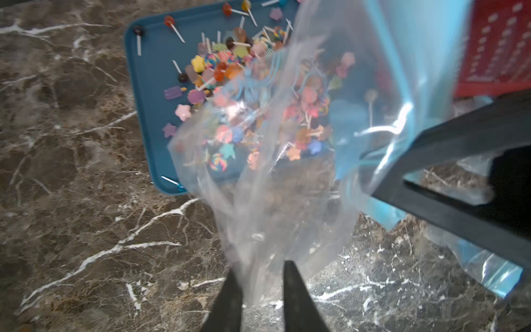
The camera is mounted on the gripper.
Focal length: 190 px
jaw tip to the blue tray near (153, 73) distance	0.325 metres
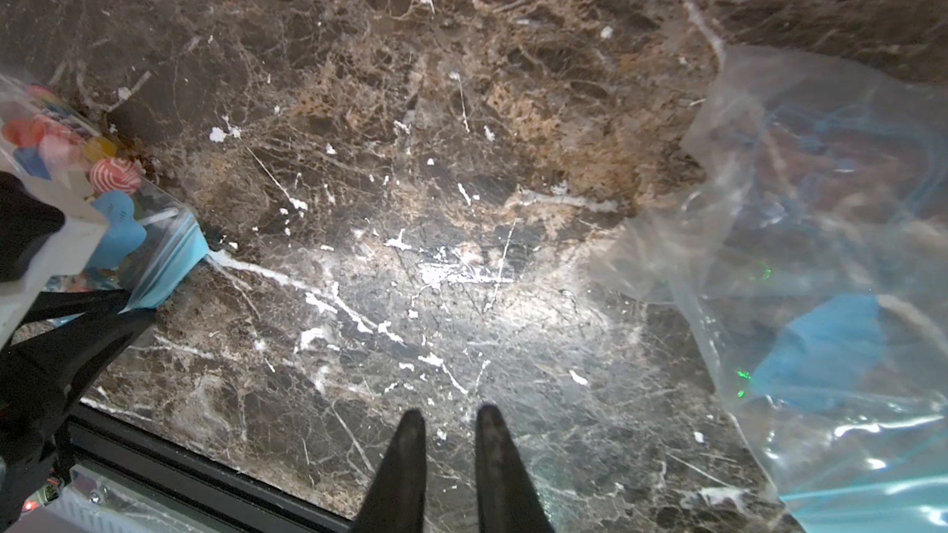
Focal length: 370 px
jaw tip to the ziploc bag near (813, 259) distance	0.150 metres
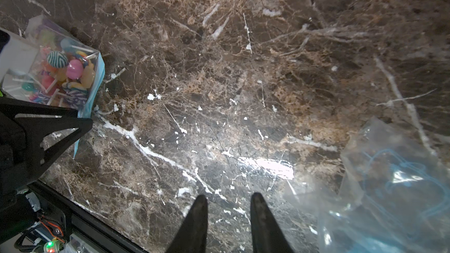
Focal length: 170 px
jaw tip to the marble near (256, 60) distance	0.113 metres
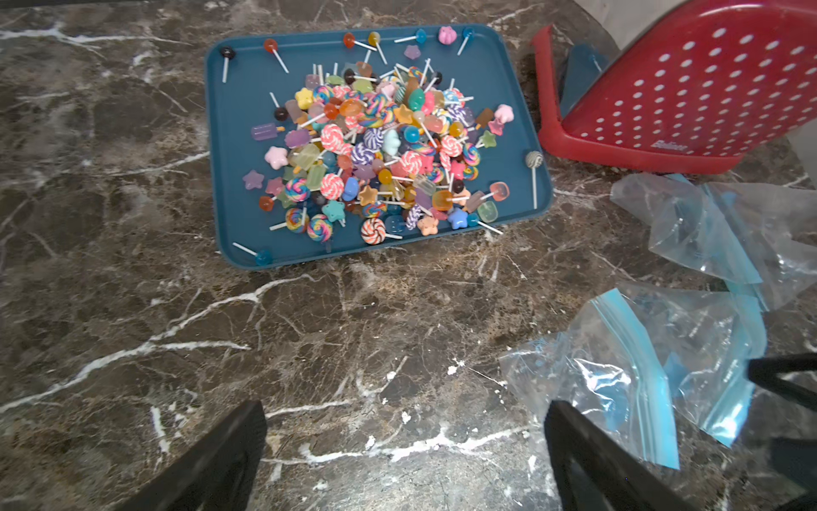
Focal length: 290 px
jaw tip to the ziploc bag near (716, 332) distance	0.409 metres
